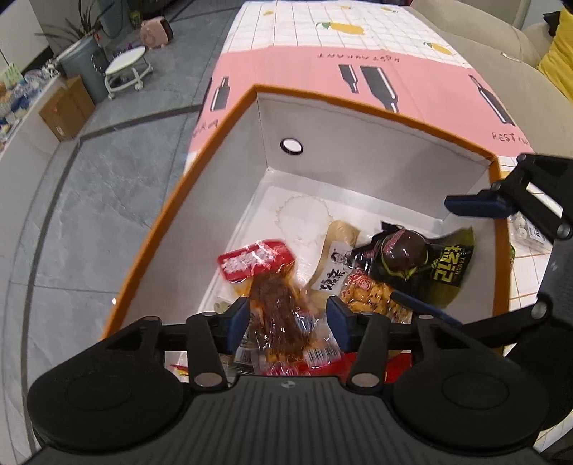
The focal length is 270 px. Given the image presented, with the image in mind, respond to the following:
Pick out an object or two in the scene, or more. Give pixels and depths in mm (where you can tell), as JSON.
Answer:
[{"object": "grey stone-tile floor", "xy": [107, 186], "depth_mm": 824}, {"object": "beige sofa", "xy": [501, 36]}]

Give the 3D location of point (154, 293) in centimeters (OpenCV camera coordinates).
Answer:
(-8.6, 3.4, 15.4)

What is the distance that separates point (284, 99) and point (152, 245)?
0.510 feet

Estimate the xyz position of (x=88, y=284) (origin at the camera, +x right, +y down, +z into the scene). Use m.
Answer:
(-0.631, 0.142, 0.666)

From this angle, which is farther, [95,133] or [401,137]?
[95,133]

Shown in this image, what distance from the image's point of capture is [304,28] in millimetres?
485

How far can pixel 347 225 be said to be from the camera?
9.62 inches

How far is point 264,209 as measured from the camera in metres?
0.275

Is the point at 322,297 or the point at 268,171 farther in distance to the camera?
the point at 268,171

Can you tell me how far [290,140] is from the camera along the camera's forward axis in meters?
0.246

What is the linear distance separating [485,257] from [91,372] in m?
0.216

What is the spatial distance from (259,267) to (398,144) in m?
0.160

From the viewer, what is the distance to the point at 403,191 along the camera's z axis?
0.820 feet

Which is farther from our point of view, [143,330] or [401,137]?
[401,137]

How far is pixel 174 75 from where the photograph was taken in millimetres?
1119

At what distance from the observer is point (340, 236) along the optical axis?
243 mm

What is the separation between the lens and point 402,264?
18.3cm

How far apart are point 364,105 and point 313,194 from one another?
0.116 metres
